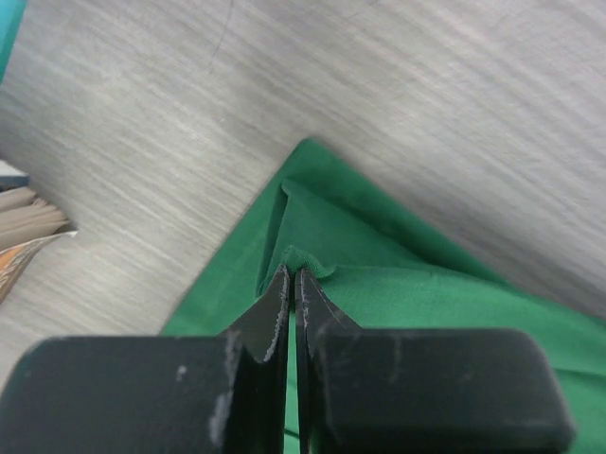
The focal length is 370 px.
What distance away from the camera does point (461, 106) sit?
24.2 cm

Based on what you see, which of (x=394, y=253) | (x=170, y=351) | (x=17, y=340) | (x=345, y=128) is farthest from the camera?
(x=17, y=340)

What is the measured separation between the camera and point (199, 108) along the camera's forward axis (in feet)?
0.832

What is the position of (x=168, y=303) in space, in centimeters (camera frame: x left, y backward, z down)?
(11.0, -30.0, 6.0)

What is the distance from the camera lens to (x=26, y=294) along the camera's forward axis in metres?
0.306

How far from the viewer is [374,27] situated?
0.761 ft

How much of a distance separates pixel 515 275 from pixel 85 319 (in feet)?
1.131

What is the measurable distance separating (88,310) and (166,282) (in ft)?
0.248

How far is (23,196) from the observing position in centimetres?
26.7

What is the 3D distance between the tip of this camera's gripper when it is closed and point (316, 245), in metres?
0.114

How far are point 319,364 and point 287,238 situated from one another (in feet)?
0.733

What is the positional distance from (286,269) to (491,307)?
7.45 inches

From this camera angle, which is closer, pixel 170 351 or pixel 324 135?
pixel 170 351

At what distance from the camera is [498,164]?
0.251m

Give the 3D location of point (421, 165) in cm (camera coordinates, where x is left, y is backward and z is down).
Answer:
(-8.1, -25.5, -4.4)

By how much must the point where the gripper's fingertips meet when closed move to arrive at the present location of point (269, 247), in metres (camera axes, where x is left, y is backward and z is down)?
(0.022, -0.128, -0.005)

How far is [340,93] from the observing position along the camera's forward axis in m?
0.245

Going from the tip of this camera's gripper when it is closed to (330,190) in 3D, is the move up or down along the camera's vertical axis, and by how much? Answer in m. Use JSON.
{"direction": "up", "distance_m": 0.045}

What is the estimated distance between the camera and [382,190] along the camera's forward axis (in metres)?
0.262

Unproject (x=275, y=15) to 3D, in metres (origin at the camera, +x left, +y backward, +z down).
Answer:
(0.018, -0.233, -0.135)

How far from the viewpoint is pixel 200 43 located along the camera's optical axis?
0.790ft

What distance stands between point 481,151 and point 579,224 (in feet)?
0.291

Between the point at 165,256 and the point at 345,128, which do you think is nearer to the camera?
the point at 345,128

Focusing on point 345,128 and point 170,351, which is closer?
point 170,351

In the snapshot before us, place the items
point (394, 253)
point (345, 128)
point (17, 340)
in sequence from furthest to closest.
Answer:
point (17, 340) > point (394, 253) > point (345, 128)

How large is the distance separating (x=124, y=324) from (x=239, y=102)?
0.205m

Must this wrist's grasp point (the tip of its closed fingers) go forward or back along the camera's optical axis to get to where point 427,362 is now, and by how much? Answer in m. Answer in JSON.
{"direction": "back", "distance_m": 0.117}
